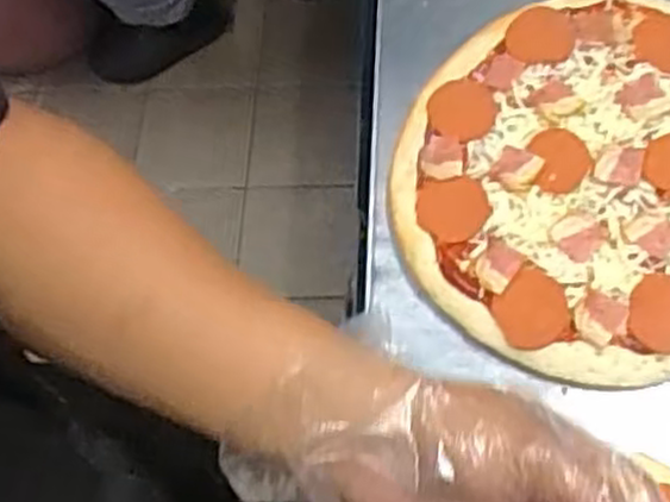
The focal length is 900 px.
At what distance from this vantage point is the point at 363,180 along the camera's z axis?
0.64 m

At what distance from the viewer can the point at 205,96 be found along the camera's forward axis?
6.049 feet

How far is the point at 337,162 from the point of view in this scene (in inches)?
62.89

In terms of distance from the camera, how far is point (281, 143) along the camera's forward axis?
5.577ft

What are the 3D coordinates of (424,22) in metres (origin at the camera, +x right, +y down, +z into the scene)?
(0.066, -0.170, 0.657)

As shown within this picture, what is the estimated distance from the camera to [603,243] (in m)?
0.53

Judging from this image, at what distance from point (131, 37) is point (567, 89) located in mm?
1522

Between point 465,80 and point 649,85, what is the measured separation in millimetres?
121

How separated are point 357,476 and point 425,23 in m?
0.40

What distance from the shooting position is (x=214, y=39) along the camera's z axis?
1.87 m

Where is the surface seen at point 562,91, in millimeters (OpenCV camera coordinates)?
(149, -105, 573)

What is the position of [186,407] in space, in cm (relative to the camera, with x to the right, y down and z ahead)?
(-5.9, 6.4, 38.3)

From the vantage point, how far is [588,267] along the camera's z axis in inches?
20.68

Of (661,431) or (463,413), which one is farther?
(661,431)

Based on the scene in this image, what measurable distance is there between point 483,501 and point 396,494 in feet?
0.12

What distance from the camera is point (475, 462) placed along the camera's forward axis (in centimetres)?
35.1

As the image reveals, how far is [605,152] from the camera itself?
553mm

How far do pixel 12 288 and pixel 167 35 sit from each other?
158.7 centimetres

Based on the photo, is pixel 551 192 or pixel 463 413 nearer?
pixel 463 413

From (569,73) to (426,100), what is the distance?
0.10m
